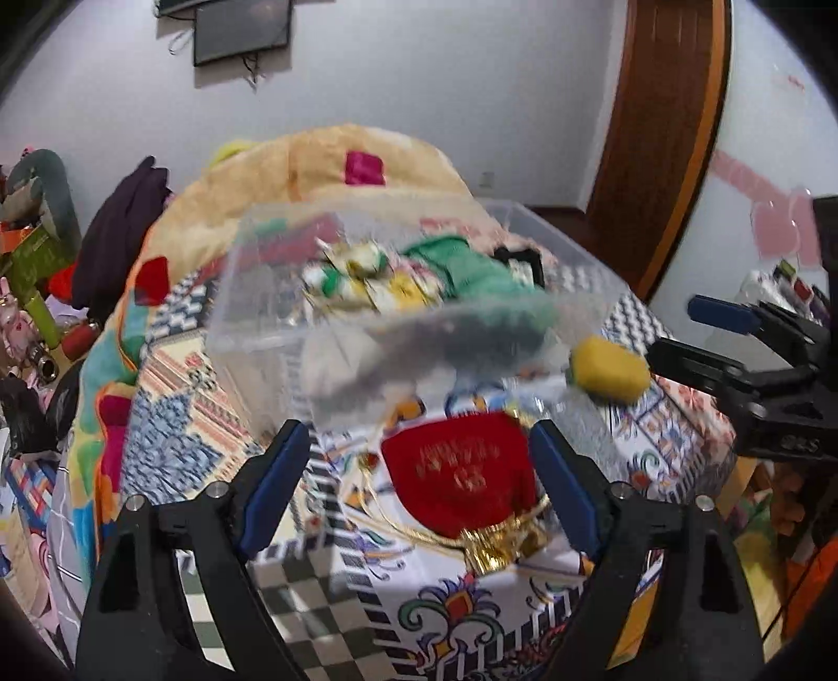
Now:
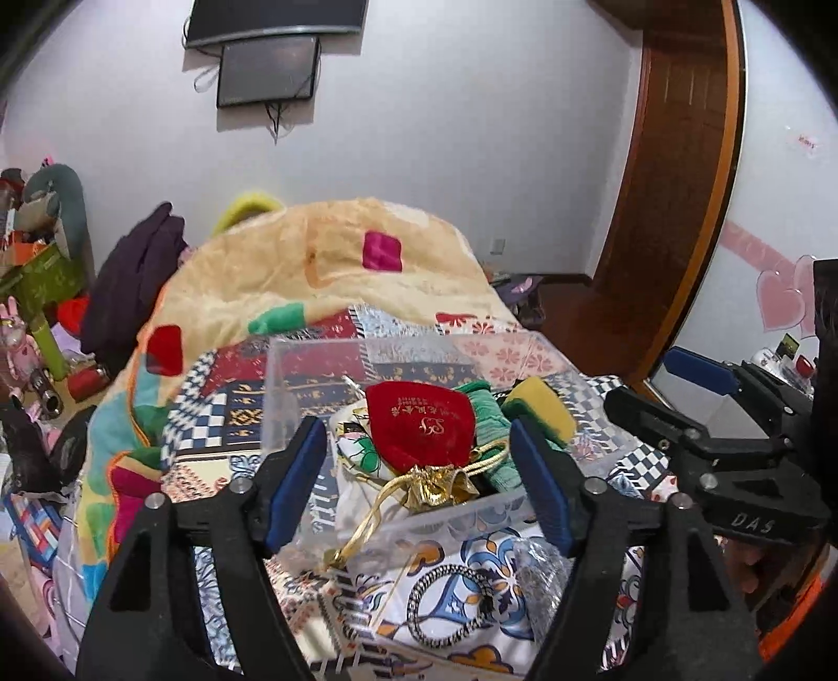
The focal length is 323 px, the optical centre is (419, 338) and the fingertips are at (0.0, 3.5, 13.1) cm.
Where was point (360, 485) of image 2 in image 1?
[325, 318]
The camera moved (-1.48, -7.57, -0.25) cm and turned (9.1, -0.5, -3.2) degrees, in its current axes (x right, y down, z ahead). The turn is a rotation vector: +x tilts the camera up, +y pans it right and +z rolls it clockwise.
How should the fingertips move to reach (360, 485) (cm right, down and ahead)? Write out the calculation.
Same point in image 1: (325, 318)
Lens distortion: too large to triangulate
Depth by eye ≈ 18.3 cm
Right of the camera ≈ -3.7 cm
Down from the camera ≈ 9.1 cm
From the fingertips = (right, down, depth) - fingertips = (-3.7, 9.1, 18.3) - (0.0, 3.5, 13.1) = (-3.7, 5.6, 5.2) cm
Would closing now pinch that exact spot? no
